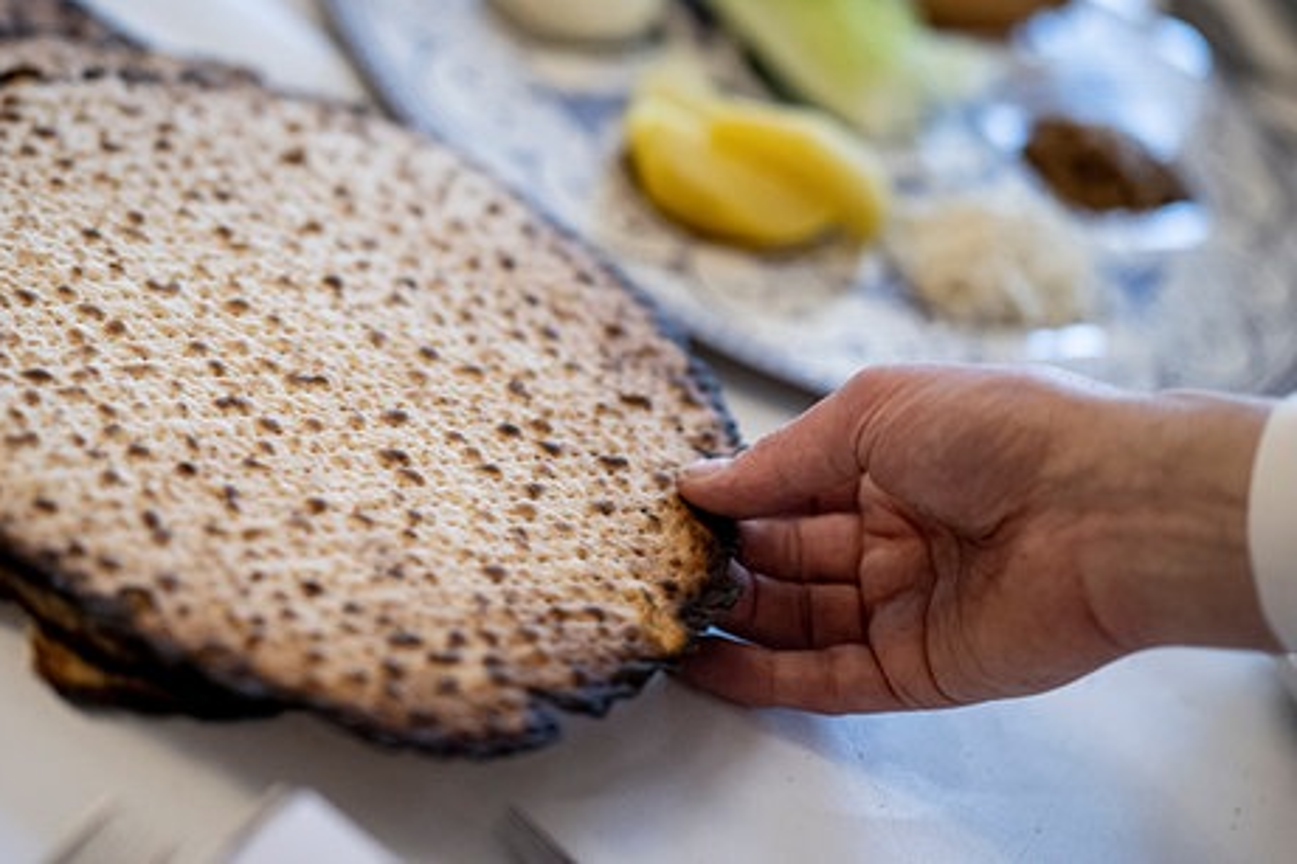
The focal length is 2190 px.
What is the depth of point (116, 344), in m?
0.51
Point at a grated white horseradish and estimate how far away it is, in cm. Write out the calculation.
Location: (994, 257)
Edge pixels: (887, 234), (1095, 280)
Size in the image = √((1095 - 887)² + (280 - 234)²) = 213 px
Real size ≈ 7.0 cm
Distance = focal length × real size / size in the image = 2190 × 7.0 / 213 = 72.0 cm
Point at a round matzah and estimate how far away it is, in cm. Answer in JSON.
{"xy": [282, 401], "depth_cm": 50.7}
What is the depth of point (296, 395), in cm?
51.0
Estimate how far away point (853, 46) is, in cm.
79.7
